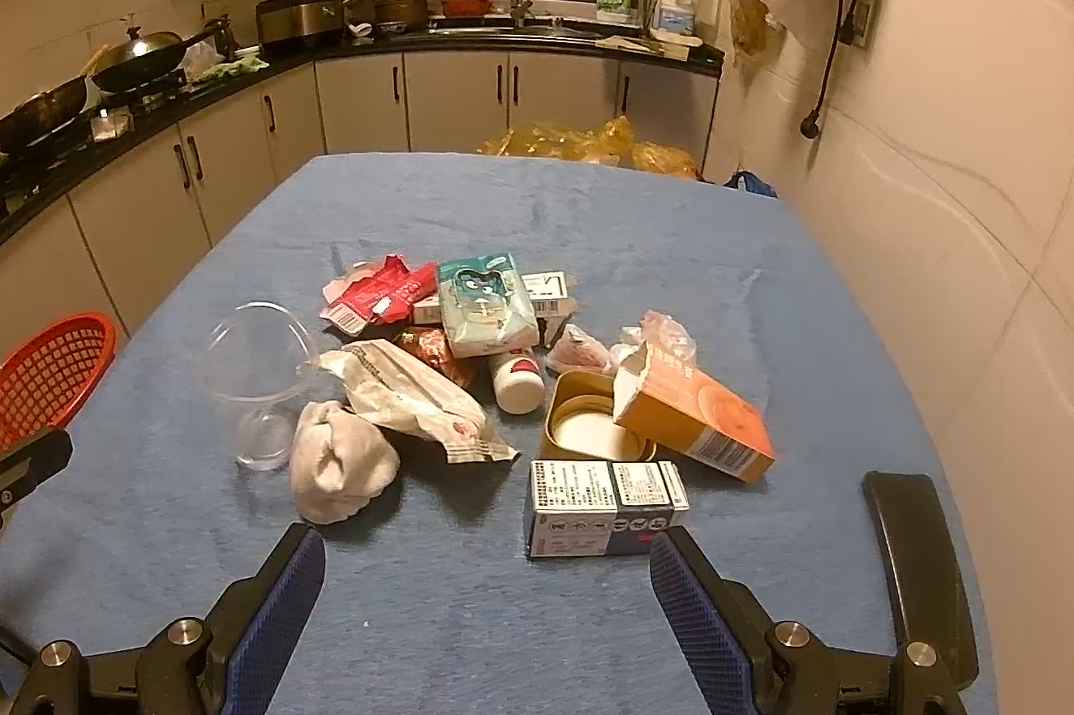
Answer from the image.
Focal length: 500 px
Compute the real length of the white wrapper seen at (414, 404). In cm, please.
12.6
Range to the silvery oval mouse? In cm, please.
not found
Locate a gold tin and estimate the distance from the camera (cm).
(590, 423), 29.4 cm
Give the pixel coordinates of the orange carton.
(700, 417)
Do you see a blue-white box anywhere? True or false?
true
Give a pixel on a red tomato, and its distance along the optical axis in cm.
no red tomato in view
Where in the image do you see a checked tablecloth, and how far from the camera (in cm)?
checked tablecloth not visible
